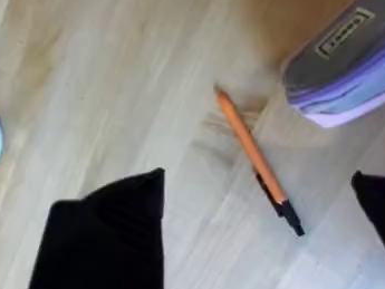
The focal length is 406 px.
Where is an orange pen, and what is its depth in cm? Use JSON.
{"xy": [257, 161], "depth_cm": 36.6}
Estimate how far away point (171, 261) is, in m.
0.42
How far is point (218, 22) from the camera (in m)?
0.37
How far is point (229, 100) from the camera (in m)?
0.38
